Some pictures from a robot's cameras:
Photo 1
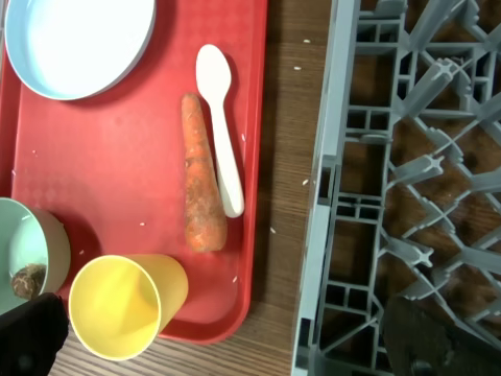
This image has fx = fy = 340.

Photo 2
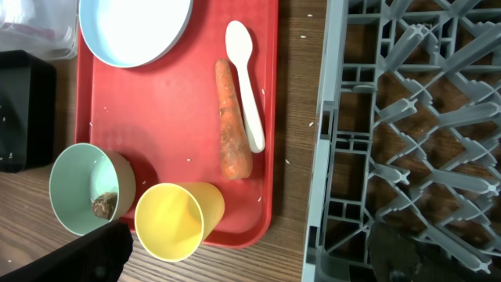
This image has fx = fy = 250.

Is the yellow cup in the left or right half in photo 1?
Left.
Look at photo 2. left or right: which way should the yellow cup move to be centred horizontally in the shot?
Right.
